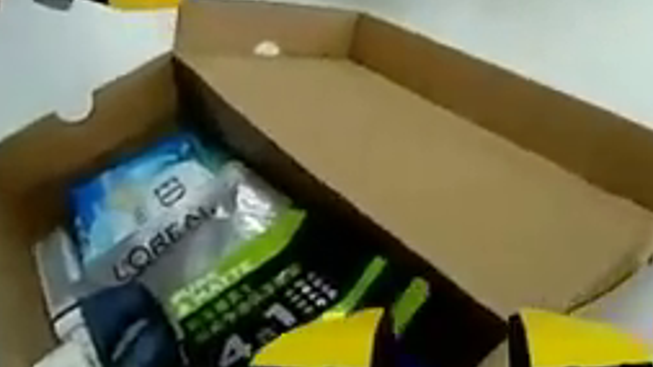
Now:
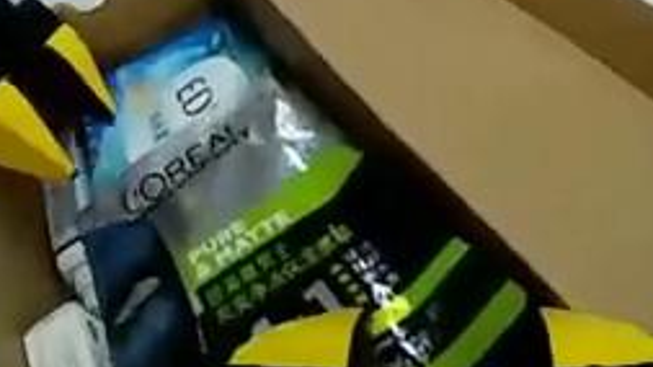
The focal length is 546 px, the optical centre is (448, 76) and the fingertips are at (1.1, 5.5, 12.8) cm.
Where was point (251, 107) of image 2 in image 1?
[217, 192]
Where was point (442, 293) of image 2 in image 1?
[368, 298]
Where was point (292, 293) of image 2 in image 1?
[256, 314]
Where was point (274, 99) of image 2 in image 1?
[236, 185]
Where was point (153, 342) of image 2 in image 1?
out of view
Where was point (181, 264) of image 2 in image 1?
[166, 306]
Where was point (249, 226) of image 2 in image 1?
[220, 274]
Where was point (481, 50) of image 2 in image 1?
[402, 136]
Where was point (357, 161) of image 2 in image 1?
[303, 218]
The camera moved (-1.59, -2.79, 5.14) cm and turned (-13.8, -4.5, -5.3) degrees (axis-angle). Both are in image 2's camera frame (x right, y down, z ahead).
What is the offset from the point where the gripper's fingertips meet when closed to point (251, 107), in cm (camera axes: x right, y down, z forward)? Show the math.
Match in image 1: (217, 192)
Lens distortion: too large to triangulate
Estimated depth ≈ 22.0 cm
Right of the camera ≈ -8.3 cm
Down from the camera ≈ 1.3 cm
From the fingertips = (right, down, depth) - fingertips = (-8.3, 1.3, 22.0) - (1.1, 5.5, 12.8) = (-9.4, -4.2, 9.2) cm
Between the fingers? no
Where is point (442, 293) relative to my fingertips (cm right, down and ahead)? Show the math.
Match in image 1: (368, 298)
Lens distortion: significant, but it mostly cancels in the depth
Corrected for the turn = (368, 298) rotated by (13.8, 4.5, 5.3) degrees = (402, 149)
Parallax in y = 149 - 293 = -144 px
Pixels from centre = 149 - 76 = 73 px
Depth = (focal length * move down - pixels from centre * move ahead) / parallax = (546 * (-2.79) - 73 * 5.14) / (-144) = (-1523.34 - 375.22) / (-144) = -1898.56 / (-144) = 13.2 cm
Right of the camera ≈ -0.2 cm
Down from the camera ≈ 5.6 cm
From the fingertips = (right, down, depth) - fingertips = (-0.2, 5.6, 13.2) - (1.1, 5.5, 12.8) = (-1.3, 0.1, 0.4) cm
Between the fingers? yes
